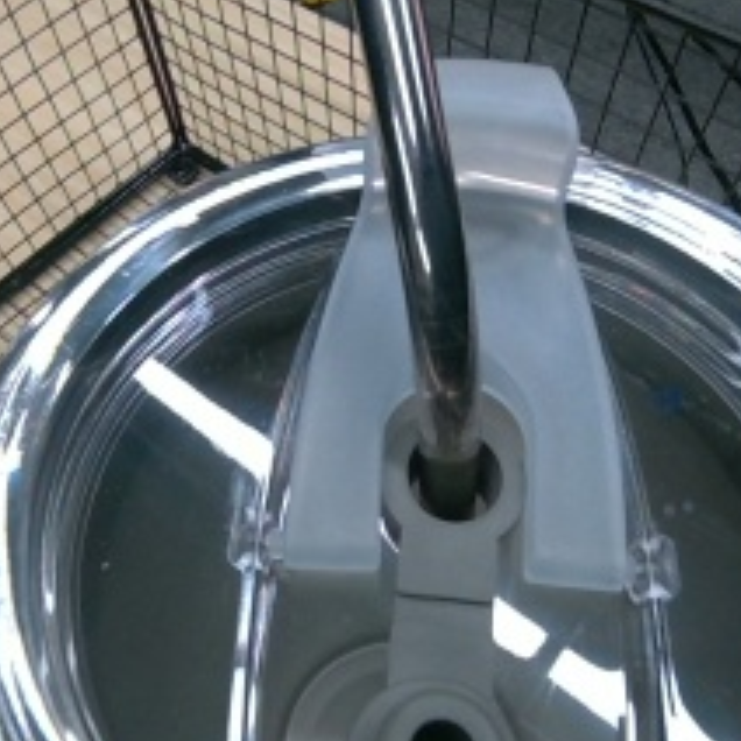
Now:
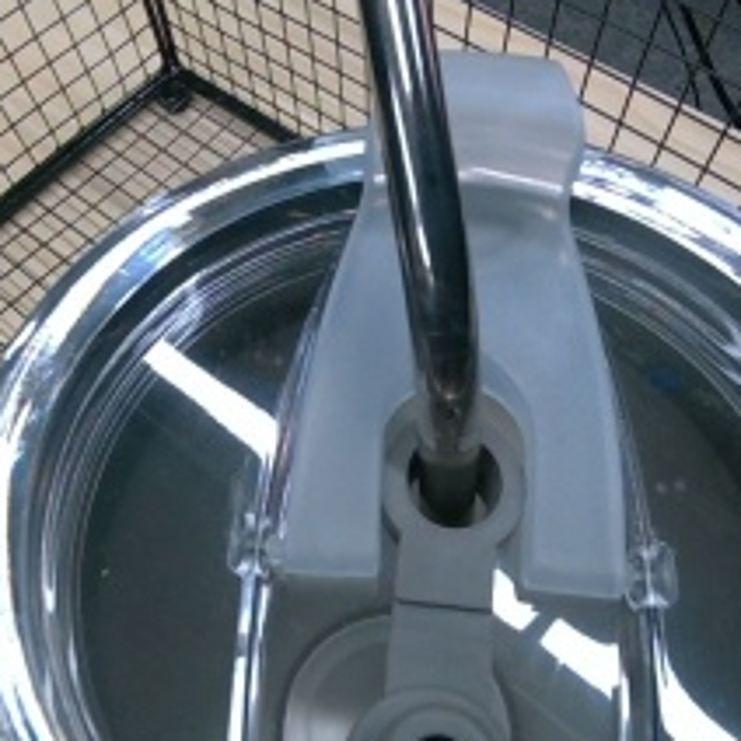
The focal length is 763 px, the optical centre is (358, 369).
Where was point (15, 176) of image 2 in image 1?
[37, 243]
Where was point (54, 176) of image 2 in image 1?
[72, 243]
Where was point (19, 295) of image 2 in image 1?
hidden
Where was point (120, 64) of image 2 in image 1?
[135, 138]
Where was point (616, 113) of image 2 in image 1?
hidden
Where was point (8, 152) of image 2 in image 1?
[31, 218]
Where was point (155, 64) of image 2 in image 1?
[167, 138]
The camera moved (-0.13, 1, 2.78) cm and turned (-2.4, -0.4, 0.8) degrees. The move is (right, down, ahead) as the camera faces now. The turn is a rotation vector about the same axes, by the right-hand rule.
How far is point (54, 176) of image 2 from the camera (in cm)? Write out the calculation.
In image 1: (72, 243)
Lens distortion: small
Without the rotation = (72, 243) rotated by (2.4, 0.4, -0.8) degrees = (74, 214)
Shift in y = 214 - 176 = 38 px
Pixels from centre = 214 - 369 = -155 px
Depth = (focal length · move down - pixels from centre · move ahead) / shift = (763 · 1 - (-155) · 2.78) / 38 = (763 - (-430.9)) / 38 = 1193.9 / 38 = 31.4 cm
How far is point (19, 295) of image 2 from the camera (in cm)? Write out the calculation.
In image 1: hidden, so can't triangulate
Depth ≈ 29.1 cm
